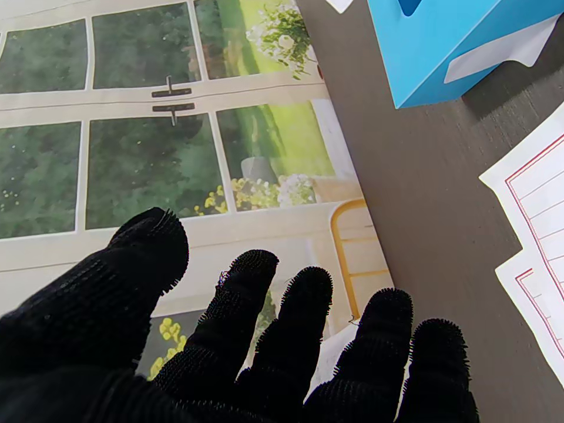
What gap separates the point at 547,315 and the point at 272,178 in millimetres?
349

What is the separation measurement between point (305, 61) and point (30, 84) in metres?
0.478

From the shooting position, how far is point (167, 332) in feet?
1.269

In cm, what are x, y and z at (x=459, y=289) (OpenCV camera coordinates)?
(17.5, 7.8, 34.0)

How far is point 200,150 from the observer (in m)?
0.502

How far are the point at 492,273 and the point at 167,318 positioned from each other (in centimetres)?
35.1

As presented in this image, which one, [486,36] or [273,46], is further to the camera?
[273,46]

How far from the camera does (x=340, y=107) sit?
21.85 inches

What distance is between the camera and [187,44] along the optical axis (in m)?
0.586

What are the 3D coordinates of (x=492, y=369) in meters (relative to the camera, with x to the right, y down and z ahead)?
(0.191, 0.145, 0.311)

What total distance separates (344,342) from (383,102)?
315mm

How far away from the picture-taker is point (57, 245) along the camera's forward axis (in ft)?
1.286

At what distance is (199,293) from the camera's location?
1.362 feet

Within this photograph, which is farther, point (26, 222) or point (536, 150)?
point (26, 222)

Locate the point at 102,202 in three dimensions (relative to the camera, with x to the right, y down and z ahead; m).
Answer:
(-0.256, -0.013, 0.432)

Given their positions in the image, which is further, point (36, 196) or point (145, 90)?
point (145, 90)

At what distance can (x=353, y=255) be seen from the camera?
479 mm

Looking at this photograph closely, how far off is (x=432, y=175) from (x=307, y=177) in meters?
0.197

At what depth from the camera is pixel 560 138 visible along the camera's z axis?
221 millimetres

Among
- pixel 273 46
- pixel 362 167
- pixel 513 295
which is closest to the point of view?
pixel 513 295

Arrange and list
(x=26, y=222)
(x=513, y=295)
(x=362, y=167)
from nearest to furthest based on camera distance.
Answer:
(x=513, y=295) < (x=26, y=222) < (x=362, y=167)

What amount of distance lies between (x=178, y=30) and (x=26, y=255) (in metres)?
0.473

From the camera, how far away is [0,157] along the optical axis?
16.48 inches
